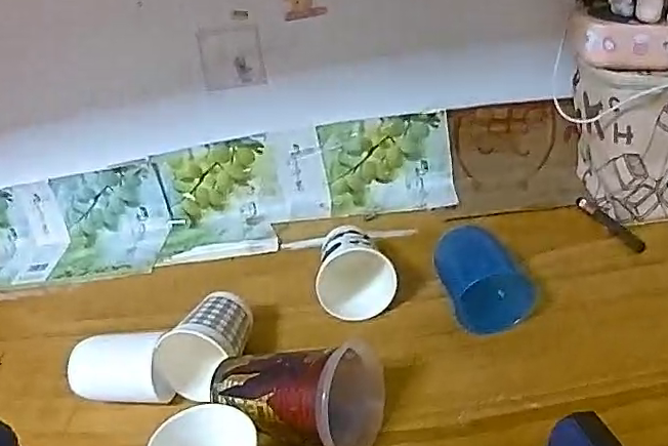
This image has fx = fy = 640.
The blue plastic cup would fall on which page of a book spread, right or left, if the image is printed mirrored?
left
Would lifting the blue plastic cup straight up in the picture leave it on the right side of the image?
yes
